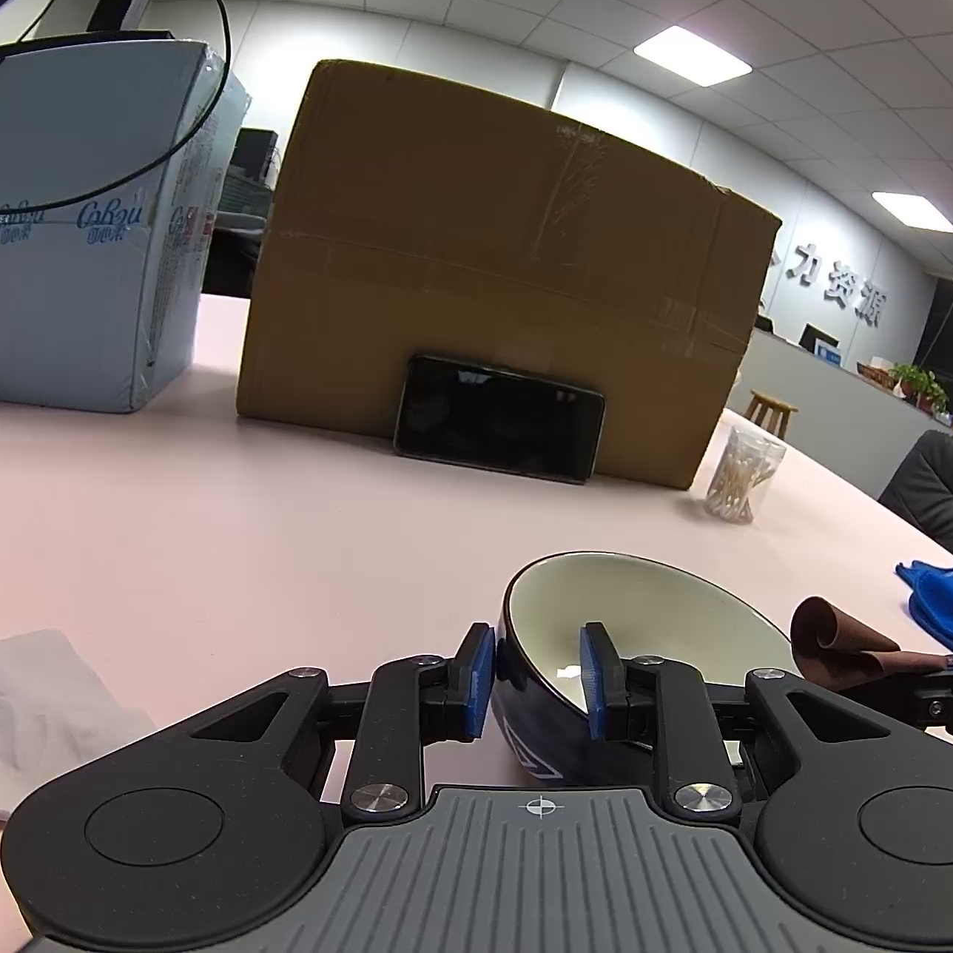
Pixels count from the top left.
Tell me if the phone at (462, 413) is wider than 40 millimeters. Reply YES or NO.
YES.

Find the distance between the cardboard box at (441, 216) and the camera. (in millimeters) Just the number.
366

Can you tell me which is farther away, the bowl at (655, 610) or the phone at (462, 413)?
phone

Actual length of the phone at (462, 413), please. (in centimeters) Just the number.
16.7

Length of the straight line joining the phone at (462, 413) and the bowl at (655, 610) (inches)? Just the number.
10.4

